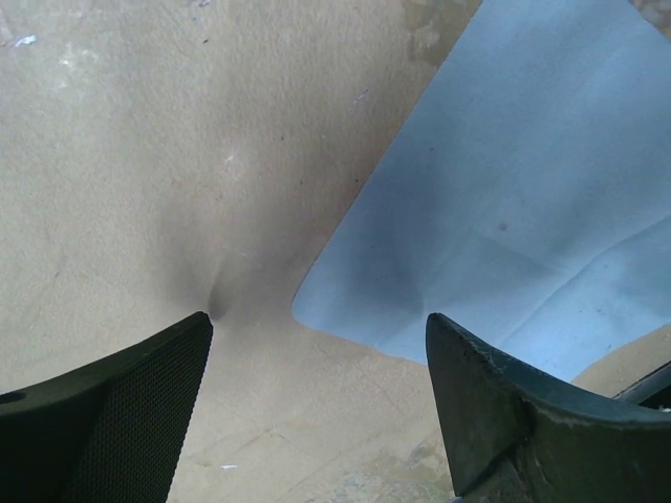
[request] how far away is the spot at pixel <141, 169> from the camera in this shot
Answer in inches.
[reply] Somewhere near 4.7 in.
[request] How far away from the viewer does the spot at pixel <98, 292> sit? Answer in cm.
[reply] The camera is 14.4 cm from the spot at pixel <98, 292>.
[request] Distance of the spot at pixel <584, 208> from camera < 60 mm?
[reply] No.
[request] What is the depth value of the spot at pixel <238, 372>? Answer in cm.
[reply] Its depth is about 17.4 cm.
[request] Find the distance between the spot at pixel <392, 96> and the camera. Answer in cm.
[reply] Estimated at 11.2 cm.
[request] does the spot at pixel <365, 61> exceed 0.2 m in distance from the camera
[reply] No.
